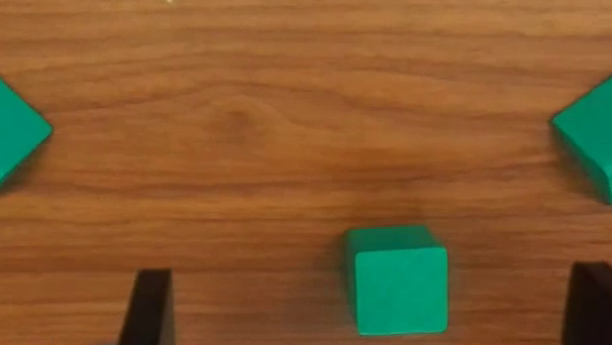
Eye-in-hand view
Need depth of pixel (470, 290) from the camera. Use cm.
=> 28 centimeters from the camera.
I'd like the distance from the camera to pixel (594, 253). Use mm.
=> Approximately 277 millimeters.
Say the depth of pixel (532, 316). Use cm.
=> Estimated at 28 centimeters.
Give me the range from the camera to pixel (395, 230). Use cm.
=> 27 centimeters.
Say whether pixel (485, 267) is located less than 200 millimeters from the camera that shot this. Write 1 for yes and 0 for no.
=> 0
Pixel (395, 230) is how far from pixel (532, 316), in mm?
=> About 65 millimeters, straight-line.
